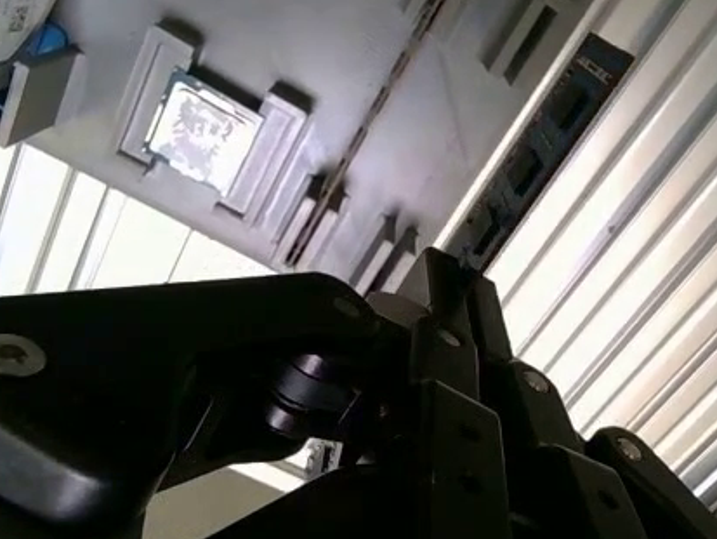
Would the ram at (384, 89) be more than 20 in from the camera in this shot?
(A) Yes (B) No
(B) No

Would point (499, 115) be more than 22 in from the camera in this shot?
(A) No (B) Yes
(A) No

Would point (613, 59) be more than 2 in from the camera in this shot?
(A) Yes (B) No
(A) Yes

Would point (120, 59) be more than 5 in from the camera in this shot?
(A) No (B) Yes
(B) Yes

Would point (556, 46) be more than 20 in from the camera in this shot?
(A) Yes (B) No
(B) No

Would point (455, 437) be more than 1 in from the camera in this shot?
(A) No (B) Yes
(B) Yes

